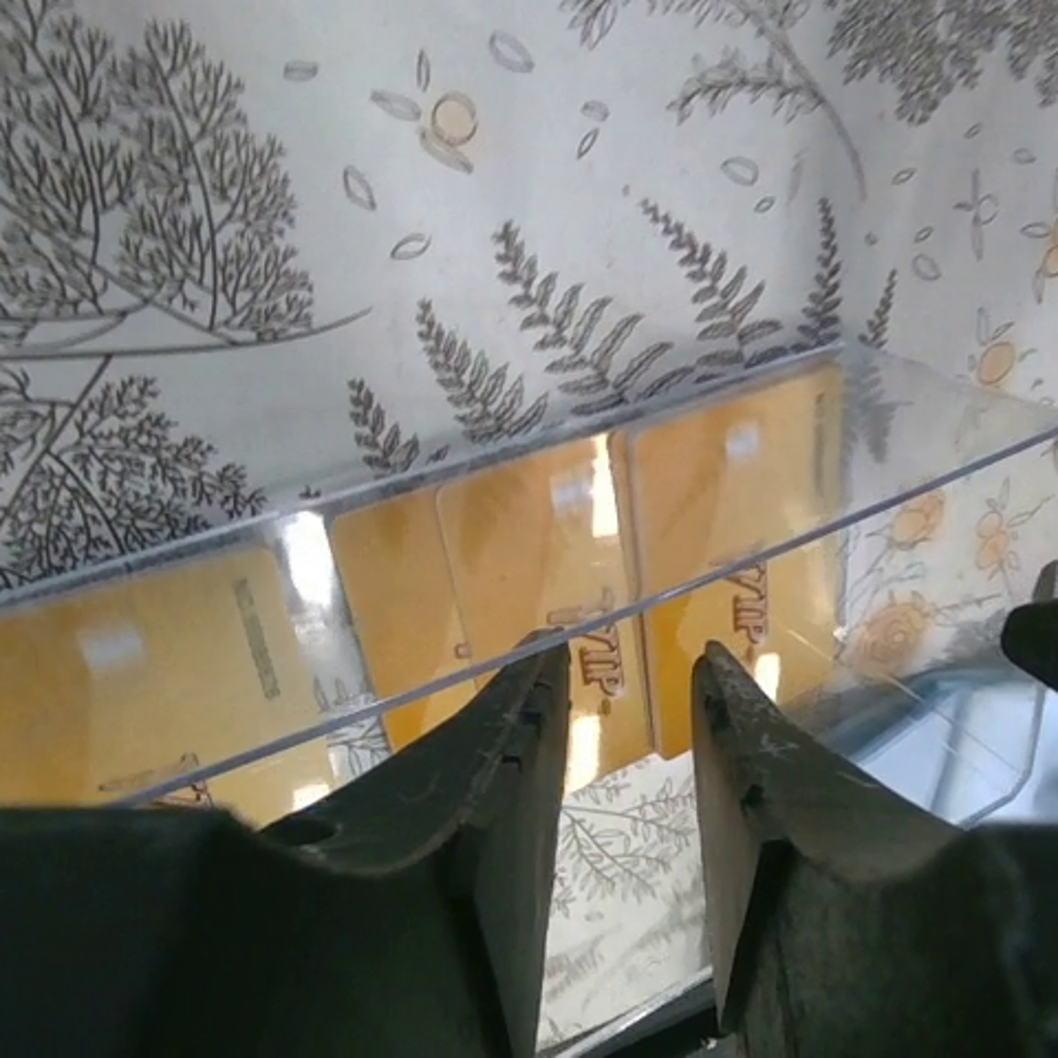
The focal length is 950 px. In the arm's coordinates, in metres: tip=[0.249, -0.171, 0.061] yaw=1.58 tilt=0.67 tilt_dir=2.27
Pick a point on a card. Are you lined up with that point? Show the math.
Card: at (131, 677)
Spot straight below the gripper: (509, 549)
Error right in the picture: about -0.068 m
Error up in the picture: about -0.007 m
Picture right, in the arm's axes = (cos(yaw), sin(yaw)) = (cos(1.58), sin(1.58)) = (-0.009, 1.000)
Picture up, in the arm's axes = (-sin(yaw), cos(yaw)) = (-1.000, -0.009)
Move = error right * picture right + error up * picture up = -0.068 * (-0.009, 1.000) + (-0.007) * (-1.000, -0.009) = (0.008, -0.068) m
Target = tip + move = (0.249, -0.171) + (0.008, -0.068) = (0.257, -0.239) m
Distance to move = sqrt(0.008^2 + (-0.068)^2) = 0.068 m
Lined up (within 0.02 m)? 0.068 >= 0.02, so no
